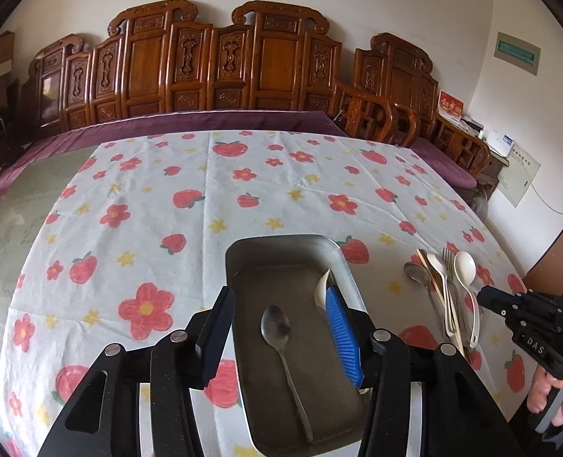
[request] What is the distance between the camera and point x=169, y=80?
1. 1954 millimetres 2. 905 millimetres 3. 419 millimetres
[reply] 2
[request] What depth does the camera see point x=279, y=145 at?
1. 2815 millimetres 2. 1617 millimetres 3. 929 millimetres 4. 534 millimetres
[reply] 4
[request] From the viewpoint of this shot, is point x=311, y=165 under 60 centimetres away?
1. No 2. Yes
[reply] 2
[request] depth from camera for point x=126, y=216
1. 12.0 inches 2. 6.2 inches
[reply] 1
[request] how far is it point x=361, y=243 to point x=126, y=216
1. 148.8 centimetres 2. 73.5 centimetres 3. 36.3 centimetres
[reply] 3
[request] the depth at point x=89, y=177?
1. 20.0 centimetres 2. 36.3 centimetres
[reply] 2
